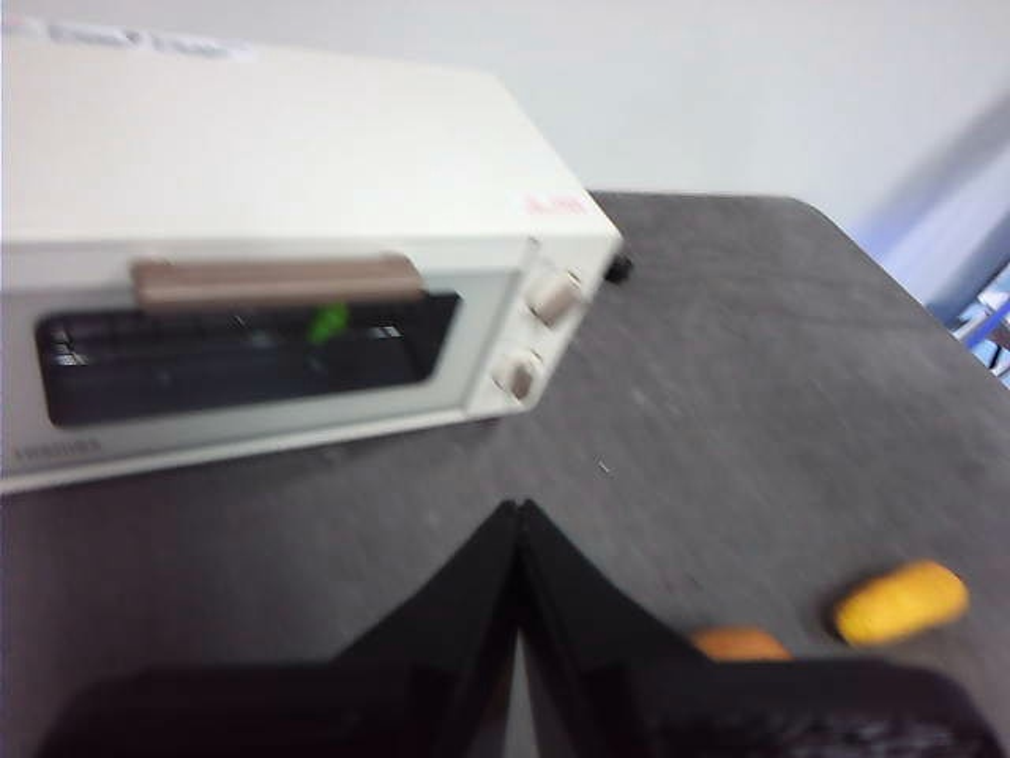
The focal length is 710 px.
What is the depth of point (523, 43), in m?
0.738
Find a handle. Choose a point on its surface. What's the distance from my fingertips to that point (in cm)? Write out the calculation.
Where the fingertips would meet: at (523, 552), depth ≈ 12.3 cm
Handle: at (166, 285), depth ≈ 31.7 cm
Forward = object depth - fingertip depth = 31.7 - 12.3 = 19.4 cm
Right of the fingertips ≈ -15.5 cm
Down from the fingertips ≈ -7.1 cm
Total distance = √(forward² + right² + down²) = √(19.4² + (-15.5)² + (-7.1)²) = 25.8 cm
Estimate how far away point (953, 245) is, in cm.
148.3
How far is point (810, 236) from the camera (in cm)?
103.7
